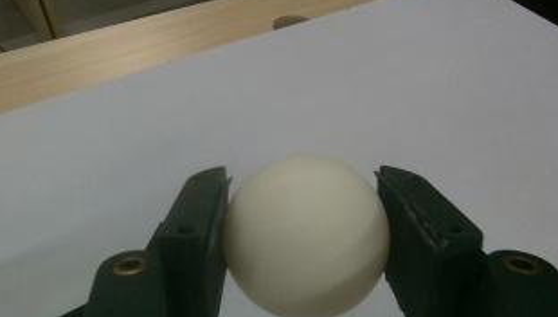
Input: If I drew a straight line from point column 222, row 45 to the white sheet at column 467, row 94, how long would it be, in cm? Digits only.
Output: 21.6
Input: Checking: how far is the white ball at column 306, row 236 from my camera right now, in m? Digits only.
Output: 0.076
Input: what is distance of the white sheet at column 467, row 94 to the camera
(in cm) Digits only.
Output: 34.5
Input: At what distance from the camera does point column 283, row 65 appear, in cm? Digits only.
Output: 33.5
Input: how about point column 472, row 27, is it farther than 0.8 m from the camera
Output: No.
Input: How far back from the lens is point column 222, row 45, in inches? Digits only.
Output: 13.4
